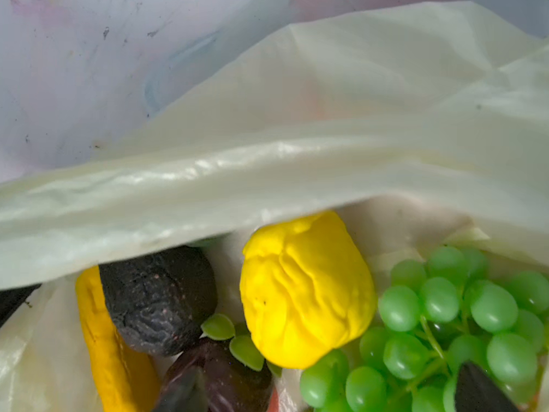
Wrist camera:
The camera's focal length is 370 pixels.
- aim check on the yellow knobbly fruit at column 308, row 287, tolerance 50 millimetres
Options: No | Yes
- Yes
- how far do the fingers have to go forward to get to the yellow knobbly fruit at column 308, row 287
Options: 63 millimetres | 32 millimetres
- 63 millimetres
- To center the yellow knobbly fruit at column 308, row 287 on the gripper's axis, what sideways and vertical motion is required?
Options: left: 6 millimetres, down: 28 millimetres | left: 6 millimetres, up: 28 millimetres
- left: 6 millimetres, down: 28 millimetres
